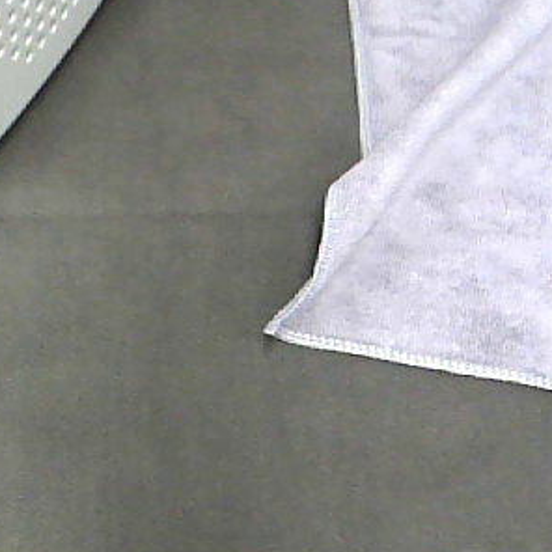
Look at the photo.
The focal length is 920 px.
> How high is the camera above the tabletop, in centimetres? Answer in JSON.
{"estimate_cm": 34.6}
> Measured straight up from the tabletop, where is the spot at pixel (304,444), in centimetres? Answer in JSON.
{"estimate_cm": 0.0}
